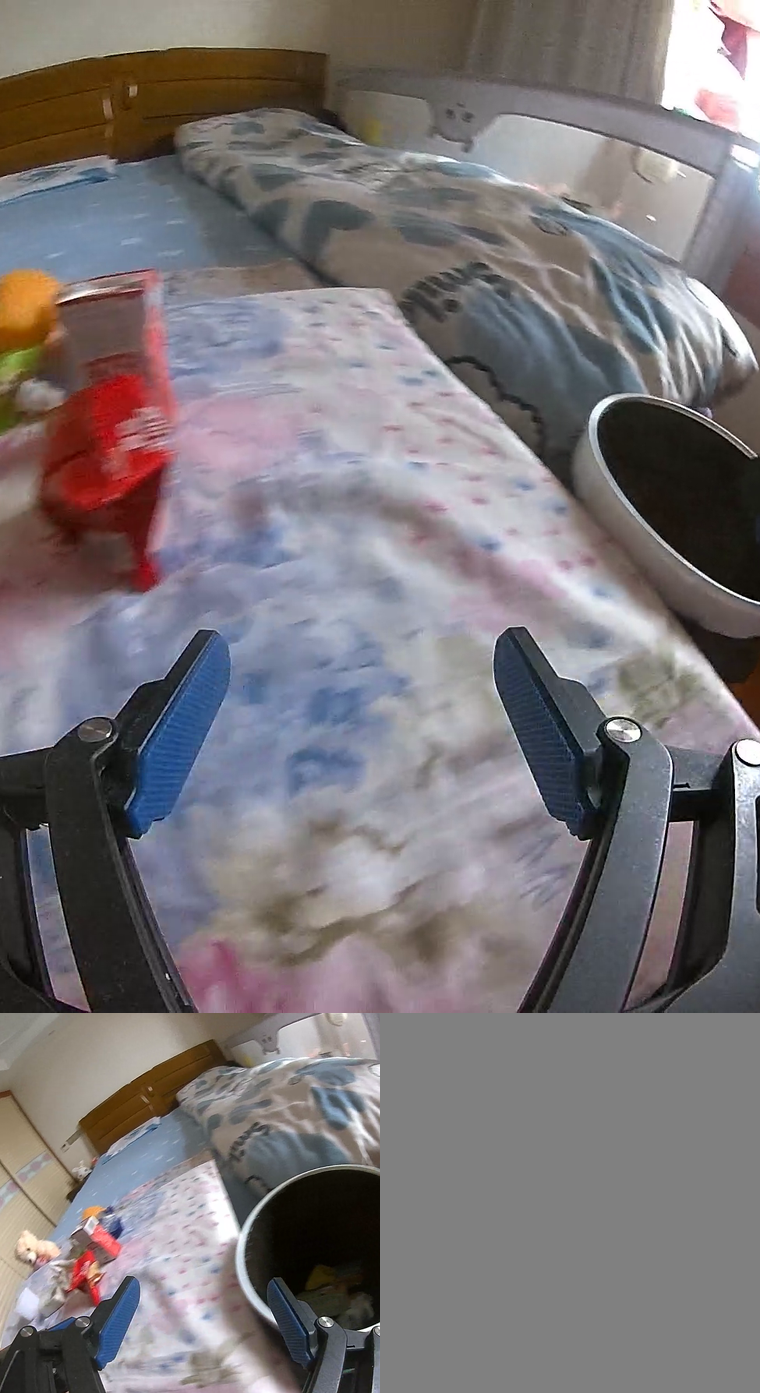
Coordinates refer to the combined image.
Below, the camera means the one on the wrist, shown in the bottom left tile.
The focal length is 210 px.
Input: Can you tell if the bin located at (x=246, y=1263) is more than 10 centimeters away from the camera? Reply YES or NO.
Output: YES.
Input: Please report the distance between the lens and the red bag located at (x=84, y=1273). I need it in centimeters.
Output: 27.6 centimeters.
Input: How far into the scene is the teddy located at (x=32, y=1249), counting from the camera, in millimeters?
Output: 621 millimeters.
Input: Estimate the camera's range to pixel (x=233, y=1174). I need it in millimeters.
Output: 478 millimeters.
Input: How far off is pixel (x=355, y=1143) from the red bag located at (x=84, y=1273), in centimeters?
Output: 47.6 centimeters.
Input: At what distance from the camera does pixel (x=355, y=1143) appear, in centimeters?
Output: 26.3 centimeters.
